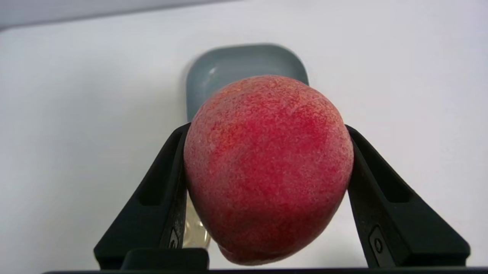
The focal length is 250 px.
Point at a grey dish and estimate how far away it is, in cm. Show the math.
Position in the image: (244, 64)
Endpoints: (185, 90), (296, 55)
Span in pixels = √((296 - 185)² + (90 - 55)²) = 116 px
Actual span ≈ 13.0 cm
Depth = focal length × actual span / span in pixels = 250 × 13.0 / 116 = 28.0 cm
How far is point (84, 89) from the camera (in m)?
0.29
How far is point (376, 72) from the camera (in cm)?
29.7
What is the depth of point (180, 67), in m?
0.30
